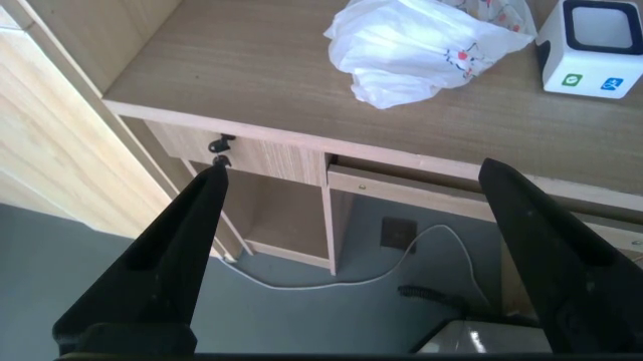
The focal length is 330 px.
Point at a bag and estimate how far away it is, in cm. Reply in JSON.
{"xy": [422, 50], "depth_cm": 37.1}
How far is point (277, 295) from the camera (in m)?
1.03
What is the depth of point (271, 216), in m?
1.02
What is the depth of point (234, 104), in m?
0.45
